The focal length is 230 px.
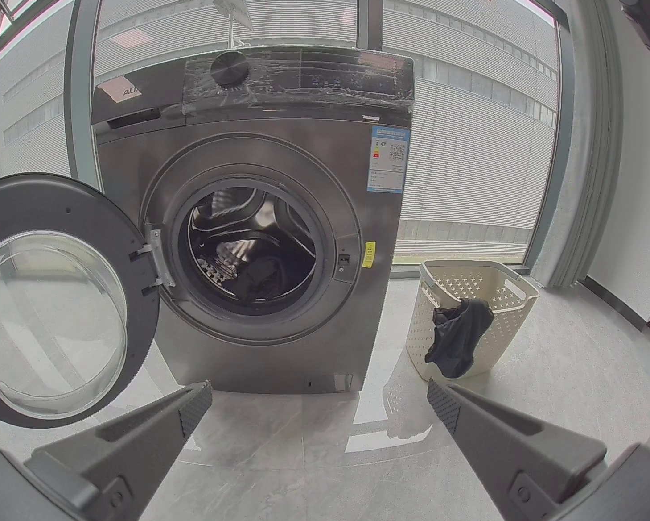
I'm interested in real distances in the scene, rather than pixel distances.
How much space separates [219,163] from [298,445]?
0.675 meters

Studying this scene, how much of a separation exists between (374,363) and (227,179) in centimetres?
73.1

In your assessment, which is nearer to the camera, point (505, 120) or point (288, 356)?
point (288, 356)

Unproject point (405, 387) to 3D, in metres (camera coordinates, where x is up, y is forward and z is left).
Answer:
(-0.413, 0.680, -0.269)

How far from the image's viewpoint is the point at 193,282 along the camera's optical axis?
0.462m

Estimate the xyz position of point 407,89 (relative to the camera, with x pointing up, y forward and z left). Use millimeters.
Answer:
(273, 310, -133)

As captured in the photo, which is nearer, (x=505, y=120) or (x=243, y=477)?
(x=243, y=477)

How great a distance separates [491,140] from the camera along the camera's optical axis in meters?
1.090

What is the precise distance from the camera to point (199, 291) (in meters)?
0.465

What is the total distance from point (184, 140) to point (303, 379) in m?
0.623

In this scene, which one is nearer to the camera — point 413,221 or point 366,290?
point 366,290

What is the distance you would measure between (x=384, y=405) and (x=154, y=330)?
0.653m

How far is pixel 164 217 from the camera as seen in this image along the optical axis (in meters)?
0.382

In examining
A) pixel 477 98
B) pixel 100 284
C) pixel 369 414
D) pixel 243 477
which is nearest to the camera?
pixel 100 284

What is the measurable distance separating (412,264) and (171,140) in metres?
1.338

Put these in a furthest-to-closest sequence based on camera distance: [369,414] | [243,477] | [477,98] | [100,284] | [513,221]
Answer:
[513,221] > [477,98] > [369,414] > [243,477] > [100,284]

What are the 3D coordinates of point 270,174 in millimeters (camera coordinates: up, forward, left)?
(145, 371, 91)

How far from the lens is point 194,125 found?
0.311 m

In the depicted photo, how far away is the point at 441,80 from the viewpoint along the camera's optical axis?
0.936 metres

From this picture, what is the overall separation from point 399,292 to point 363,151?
3.168 ft

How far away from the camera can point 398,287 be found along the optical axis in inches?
48.78

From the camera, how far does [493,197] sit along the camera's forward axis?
1.248m

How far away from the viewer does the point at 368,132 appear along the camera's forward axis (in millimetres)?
344
